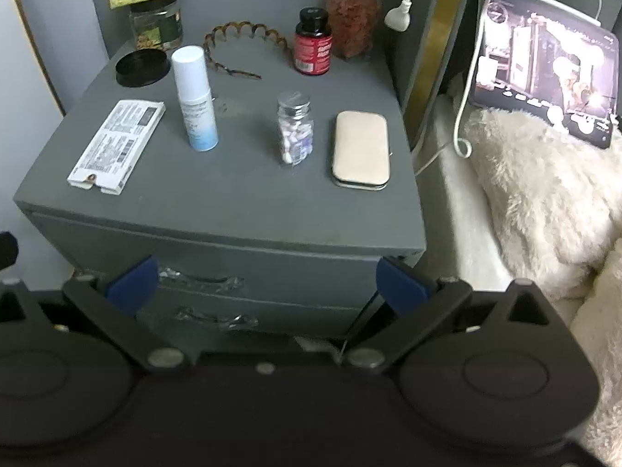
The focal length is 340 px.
**Based on this photo, what's the distance between the dark bottle at (x=313, y=39) and the jar at (x=293, y=105)? [mm]**
178 mm.

**Does the width of the jar at (x=293, y=105) exceed 20 mm? Yes or no?**
Yes.

